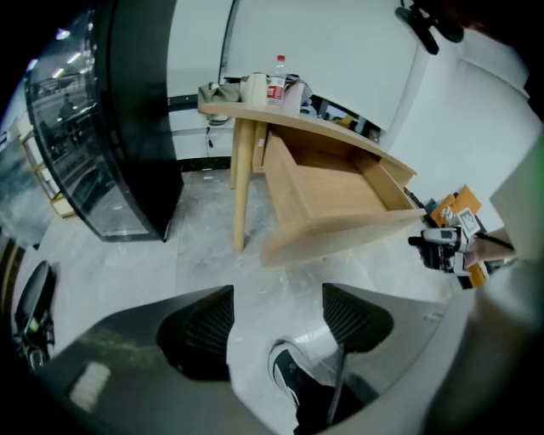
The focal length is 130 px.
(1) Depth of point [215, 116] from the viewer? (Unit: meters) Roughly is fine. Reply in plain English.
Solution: Point [215, 116] appears at a camera distance of 0.54 m.
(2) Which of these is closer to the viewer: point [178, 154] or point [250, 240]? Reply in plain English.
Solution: Of point [178, 154] and point [250, 240], nearest the camera position is point [250, 240].
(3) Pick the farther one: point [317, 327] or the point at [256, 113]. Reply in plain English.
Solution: Checking point [317, 327] against the point at [256, 113], the farther from the camera turns out to be point [317, 327].
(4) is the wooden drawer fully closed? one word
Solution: No
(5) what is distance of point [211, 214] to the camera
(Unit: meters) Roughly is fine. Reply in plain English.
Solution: From the look of it, point [211, 214] is 0.58 m from the camera.
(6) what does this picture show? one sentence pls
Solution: A gripper camera view of a light wooden table with an open, empty-looking drawer, standing on a grey floor in an indoor room.
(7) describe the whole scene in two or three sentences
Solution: A fisheye wrist-camera view shows a light wooden table with its drawer pulled open and a red-capped bottle among other items on top. A tall black cabinet or frame with a glassy panel stands to the left, and white boards or walls are behind. The gripper's dark fingers are at the bottom, with a black and white shoe on the grey floor between them.
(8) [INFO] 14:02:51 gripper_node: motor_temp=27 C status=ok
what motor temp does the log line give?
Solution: 27 C
